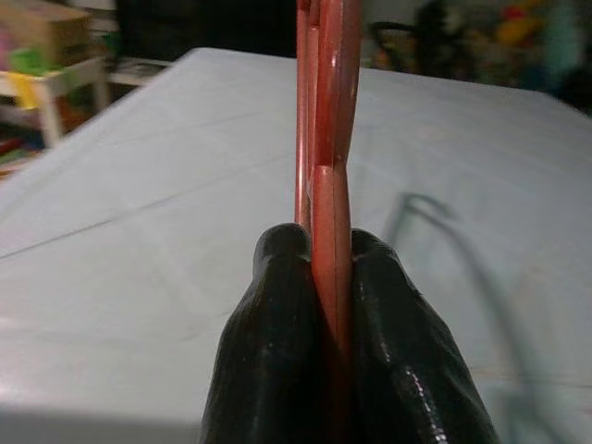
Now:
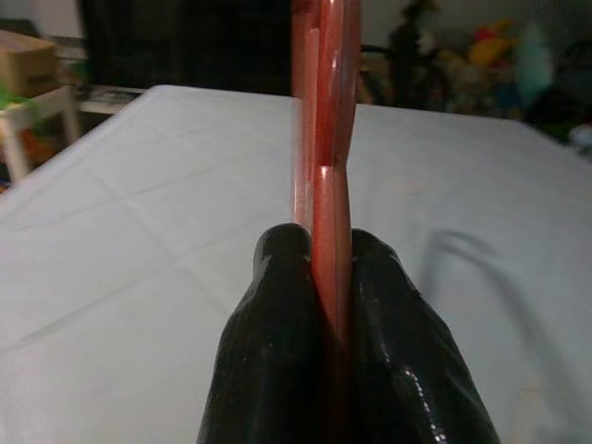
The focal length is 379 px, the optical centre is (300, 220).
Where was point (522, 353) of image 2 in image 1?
[539, 251]
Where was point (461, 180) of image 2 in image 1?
[487, 134]
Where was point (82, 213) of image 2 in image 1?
[159, 136]
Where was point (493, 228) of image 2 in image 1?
[516, 169]
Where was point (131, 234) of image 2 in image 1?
[203, 152]
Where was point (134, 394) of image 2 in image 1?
[230, 248]
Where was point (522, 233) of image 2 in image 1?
[543, 174]
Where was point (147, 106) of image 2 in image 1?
[194, 63]
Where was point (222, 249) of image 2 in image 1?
[281, 167]
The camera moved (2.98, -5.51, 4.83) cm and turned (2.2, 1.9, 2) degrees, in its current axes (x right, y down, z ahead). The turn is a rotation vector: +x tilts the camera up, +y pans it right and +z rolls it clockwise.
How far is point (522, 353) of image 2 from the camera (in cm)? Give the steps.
Same point in image 1: (539, 251)
Lens distortion: small
Without the rotation = (539, 251) rotated by (-2.2, -1.9, -2) degrees = (524, 257)
Disparity in y = 257 - 353 = -96 px
Pixels from centre = 257 - 220 = 37 px
Depth = (focal length * move down - pixels from centre * move ahead) / disparity = (379 * (-5.51) - 37 * 4.83) / (-96) = (-2088.29 - 178.71) / (-96) = -2267 / (-96) = 23.6 cm
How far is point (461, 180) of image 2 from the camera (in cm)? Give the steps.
Same point in image 1: (487, 134)
Lens distortion: small
Without the rotation = (487, 134) rotated by (-2.2, -1.9, -2) degrees = (467, 144)
Disparity in y = 144 - 180 = -36 px
Pixels from centre = 144 - 220 = -76 px
Depth = (focal length * move down - pixels from centre * move ahead) / disparity = (379 * (-5.51) - (-76) * 4.83) / (-36) = (-2088.29 - (-367.08)) / (-36) = -1721.21 / (-36) = 47.8 cm
